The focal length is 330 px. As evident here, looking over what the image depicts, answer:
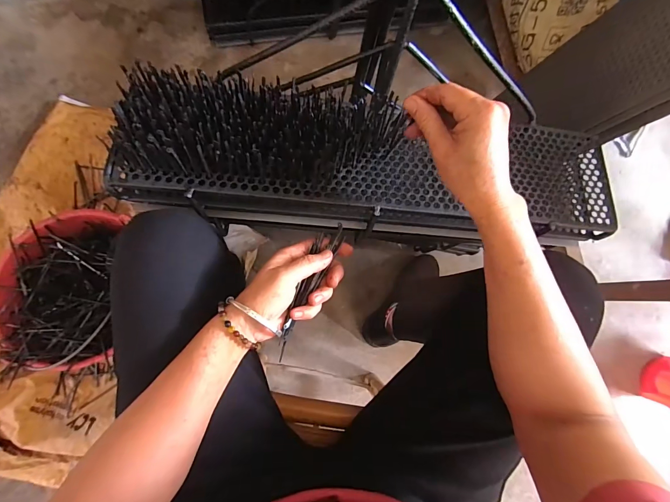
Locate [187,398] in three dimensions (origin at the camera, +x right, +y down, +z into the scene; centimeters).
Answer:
(-13.0, 13.1, 29.2)

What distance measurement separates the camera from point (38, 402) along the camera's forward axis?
0.70m

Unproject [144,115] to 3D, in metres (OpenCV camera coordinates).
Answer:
(-0.200, -0.142, 0.347)

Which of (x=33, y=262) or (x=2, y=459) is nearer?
(x=33, y=262)

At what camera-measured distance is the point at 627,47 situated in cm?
47.1

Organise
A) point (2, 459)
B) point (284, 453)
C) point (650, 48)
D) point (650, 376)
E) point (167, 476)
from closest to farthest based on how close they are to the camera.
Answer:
1. point (167, 476)
2. point (284, 453)
3. point (650, 48)
4. point (2, 459)
5. point (650, 376)

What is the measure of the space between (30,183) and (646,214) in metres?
1.56

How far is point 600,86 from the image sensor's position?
0.51 metres

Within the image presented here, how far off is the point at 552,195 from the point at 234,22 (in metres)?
0.78

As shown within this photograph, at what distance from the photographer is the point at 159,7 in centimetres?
87.0

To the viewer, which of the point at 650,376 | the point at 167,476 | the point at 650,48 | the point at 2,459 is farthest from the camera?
the point at 650,376

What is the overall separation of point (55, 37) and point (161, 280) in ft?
3.02

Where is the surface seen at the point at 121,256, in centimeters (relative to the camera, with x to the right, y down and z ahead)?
(-21.9, 0.6, 33.9)

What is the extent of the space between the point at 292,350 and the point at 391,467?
0.41 metres

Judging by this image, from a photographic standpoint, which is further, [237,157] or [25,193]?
[25,193]

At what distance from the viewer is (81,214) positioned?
608mm

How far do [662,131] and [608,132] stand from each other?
0.70 meters

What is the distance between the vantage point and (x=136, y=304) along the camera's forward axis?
334 mm

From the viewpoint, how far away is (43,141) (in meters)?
0.74

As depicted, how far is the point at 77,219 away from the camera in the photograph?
1.989ft

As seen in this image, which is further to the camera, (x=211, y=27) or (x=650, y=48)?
(x=211, y=27)

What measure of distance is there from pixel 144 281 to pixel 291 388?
525 mm

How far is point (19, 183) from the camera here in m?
0.74
